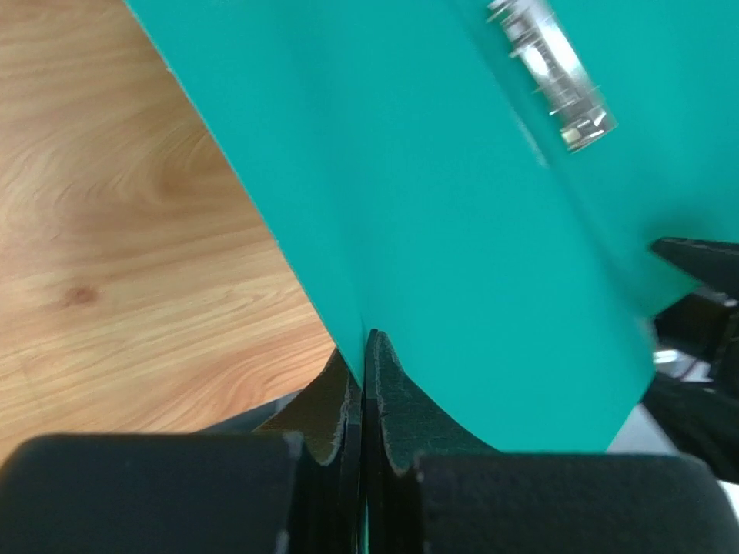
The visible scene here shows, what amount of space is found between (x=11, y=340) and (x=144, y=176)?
0.116 metres

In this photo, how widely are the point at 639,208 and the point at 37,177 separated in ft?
1.094

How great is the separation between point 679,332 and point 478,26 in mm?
219

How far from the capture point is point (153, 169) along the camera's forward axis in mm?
278

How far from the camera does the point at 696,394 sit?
233mm

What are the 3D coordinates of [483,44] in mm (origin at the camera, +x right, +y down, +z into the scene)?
(61, -124, 267)

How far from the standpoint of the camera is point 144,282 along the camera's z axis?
294 mm

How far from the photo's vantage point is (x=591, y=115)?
0.279 metres

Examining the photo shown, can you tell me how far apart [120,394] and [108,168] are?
0.138m

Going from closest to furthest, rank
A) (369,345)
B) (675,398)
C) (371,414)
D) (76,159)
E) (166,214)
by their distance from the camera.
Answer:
(371,414) → (369,345) → (675,398) → (76,159) → (166,214)

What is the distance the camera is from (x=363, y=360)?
0.392 ft

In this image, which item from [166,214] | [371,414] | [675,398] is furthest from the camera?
[166,214]

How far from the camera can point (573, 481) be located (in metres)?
0.031

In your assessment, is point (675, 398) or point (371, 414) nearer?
point (371, 414)

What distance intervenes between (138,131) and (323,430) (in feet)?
0.809

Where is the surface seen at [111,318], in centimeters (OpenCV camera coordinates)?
(-15.2, 2.5, 29.1)

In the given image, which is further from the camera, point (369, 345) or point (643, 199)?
point (643, 199)

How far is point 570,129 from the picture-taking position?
0.924 ft

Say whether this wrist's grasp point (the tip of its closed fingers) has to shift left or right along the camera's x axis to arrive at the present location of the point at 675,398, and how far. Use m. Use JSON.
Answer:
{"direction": "right", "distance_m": 0.149}

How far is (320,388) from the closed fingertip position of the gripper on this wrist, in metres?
0.051

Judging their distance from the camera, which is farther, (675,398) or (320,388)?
(675,398)

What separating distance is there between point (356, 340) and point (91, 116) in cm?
21.5

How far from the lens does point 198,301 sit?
12.29 inches

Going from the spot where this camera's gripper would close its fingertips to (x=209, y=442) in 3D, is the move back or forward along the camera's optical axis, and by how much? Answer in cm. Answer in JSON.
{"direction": "back", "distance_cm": 11.6}

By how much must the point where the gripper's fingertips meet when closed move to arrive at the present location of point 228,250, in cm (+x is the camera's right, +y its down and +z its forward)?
(-8.6, -3.7, 16.2)

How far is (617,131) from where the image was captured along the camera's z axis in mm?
285

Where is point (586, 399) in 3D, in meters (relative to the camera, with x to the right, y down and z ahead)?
(0.100, 0.057, 0.231)
